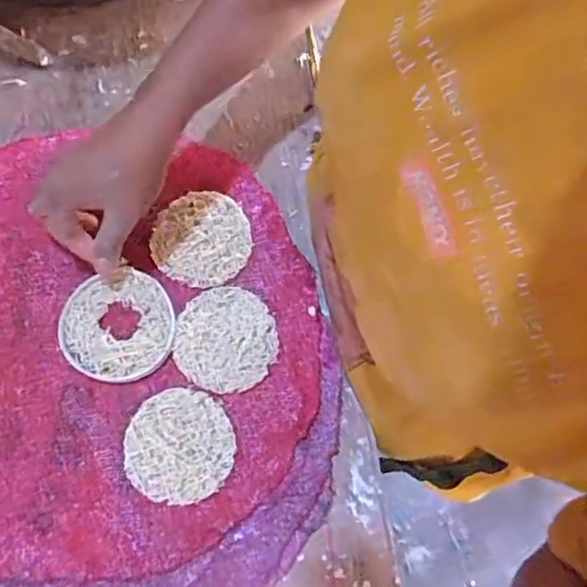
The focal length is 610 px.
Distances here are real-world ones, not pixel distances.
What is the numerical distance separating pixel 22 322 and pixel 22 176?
0.404 feet

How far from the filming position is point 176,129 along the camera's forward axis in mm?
414

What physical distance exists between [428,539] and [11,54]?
122.6cm

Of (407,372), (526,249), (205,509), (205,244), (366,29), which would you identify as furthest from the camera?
(205,244)

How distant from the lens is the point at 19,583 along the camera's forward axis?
0.43 metres

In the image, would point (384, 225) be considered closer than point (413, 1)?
No

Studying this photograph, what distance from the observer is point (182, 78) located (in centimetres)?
40.4

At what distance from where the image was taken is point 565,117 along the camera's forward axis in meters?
0.24

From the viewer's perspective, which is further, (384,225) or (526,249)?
(384,225)

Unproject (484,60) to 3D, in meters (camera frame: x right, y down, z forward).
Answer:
(0.081, -0.099, 0.253)

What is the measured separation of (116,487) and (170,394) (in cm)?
7.5

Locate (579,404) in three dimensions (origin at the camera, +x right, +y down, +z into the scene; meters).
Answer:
(0.115, 0.044, 0.250)

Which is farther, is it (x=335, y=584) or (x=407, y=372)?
(x=335, y=584)

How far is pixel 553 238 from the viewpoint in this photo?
9.86 inches

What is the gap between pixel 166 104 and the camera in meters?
0.41

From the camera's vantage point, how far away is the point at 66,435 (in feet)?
1.51

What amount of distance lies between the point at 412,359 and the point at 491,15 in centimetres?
17.3

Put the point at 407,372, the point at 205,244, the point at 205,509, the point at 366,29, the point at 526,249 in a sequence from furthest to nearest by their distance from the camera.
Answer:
the point at 205,244
the point at 205,509
the point at 407,372
the point at 366,29
the point at 526,249

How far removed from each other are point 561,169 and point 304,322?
0.27m

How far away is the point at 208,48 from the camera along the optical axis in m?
0.40

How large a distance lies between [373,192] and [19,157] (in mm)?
333

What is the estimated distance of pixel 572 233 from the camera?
0.796 feet

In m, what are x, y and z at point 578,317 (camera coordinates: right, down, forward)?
(0.113, 0.009, 0.245)
